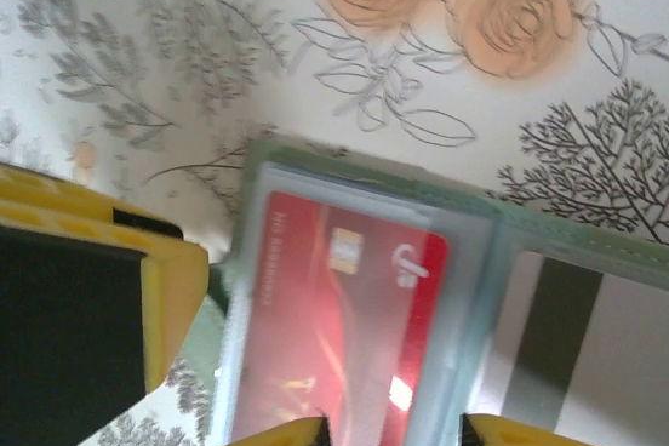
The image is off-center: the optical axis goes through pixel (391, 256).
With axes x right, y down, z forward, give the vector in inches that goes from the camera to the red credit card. (-0.4, 0.3, 4.8)
